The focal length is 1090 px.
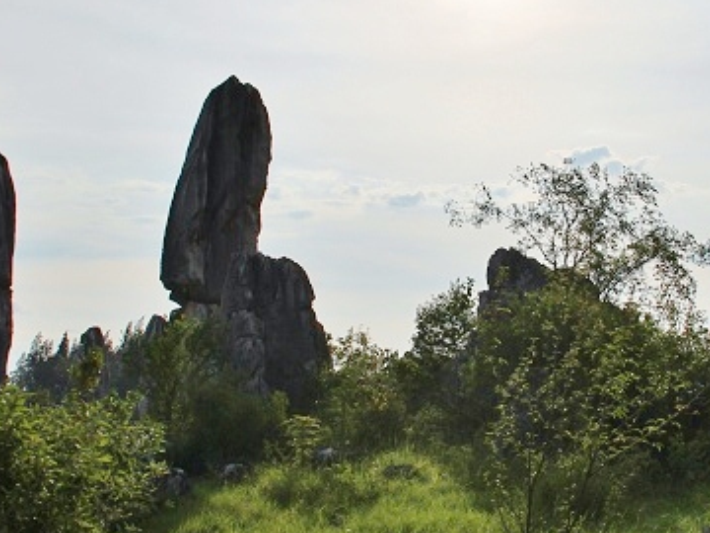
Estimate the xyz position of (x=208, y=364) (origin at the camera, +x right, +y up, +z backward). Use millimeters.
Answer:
(-3225, -2169, -24508)

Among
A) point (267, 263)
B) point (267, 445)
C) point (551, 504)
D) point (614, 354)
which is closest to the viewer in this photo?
point (614, 354)

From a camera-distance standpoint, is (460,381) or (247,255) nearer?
(460,381)

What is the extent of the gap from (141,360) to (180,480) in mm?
7339

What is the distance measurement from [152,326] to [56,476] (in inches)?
994

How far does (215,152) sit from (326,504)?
17.9 m

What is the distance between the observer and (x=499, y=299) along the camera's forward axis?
2612cm

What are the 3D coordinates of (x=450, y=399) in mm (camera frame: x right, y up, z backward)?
(2100, -2899, -23545)

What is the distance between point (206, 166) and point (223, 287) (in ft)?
12.6

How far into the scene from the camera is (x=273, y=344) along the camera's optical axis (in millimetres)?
29921

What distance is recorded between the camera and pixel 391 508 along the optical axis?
15796mm

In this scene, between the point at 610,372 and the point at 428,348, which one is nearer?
the point at 610,372

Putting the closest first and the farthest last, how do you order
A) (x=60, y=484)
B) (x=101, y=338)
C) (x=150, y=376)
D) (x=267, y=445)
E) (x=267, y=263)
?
1. (x=60, y=484)
2. (x=267, y=445)
3. (x=150, y=376)
4. (x=267, y=263)
5. (x=101, y=338)

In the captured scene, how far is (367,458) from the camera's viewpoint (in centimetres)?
2094

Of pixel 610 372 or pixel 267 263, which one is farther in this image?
pixel 267 263

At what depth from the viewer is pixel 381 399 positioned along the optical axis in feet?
80.4

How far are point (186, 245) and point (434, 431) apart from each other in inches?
488

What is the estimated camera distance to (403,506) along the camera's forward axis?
15859 mm

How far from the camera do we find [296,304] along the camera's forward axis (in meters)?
30.4

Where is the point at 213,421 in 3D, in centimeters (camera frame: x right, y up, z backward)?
(-279, -310, -2206)

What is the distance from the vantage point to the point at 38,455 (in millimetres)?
6782

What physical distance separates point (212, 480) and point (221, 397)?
273 centimetres

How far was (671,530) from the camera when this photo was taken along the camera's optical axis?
12282mm
